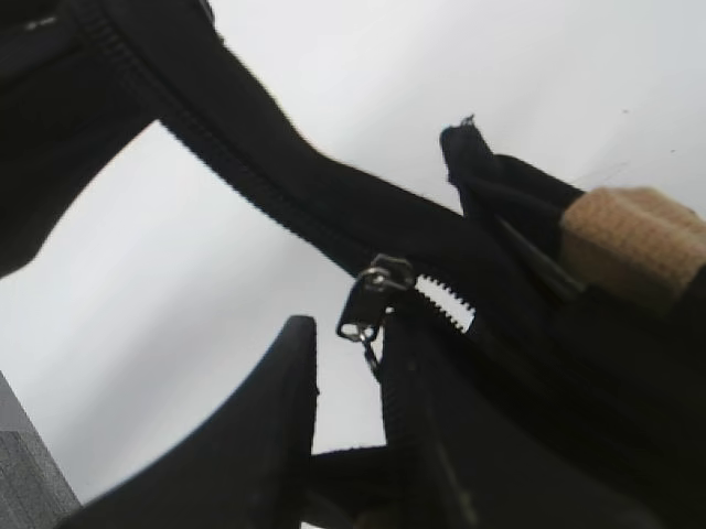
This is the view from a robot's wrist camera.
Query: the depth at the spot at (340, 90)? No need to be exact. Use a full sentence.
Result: From where the picture was taken, the spot at (340, 90) is about 36 centimetres away.
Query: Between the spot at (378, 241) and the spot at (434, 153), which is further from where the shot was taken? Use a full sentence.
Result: Between the spot at (434, 153) and the spot at (378, 241), the more distant from the lens is the spot at (434, 153).
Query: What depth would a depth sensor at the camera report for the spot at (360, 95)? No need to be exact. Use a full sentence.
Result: From where the picture was taken, the spot at (360, 95) is about 35 centimetres away.
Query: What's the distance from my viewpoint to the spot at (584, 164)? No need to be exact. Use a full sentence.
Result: The camera is separated from the spot at (584, 164) by 28 centimetres.
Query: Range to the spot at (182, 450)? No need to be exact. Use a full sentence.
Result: The range from the camera to the spot at (182, 450) is 7 centimetres.
